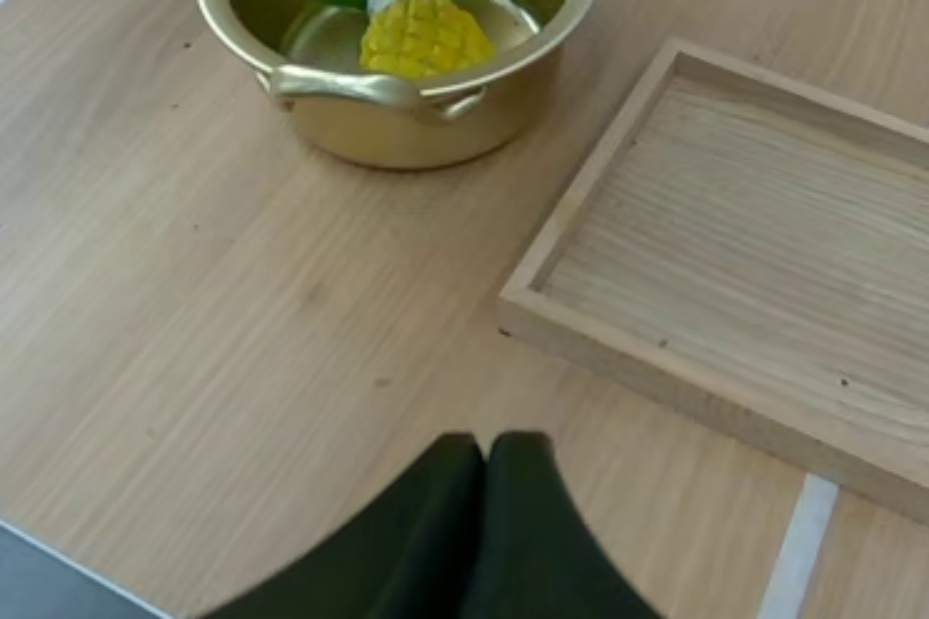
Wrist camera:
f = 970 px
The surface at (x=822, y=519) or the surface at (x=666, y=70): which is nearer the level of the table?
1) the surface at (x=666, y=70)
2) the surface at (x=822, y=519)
2
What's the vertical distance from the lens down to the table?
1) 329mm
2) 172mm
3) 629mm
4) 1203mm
1
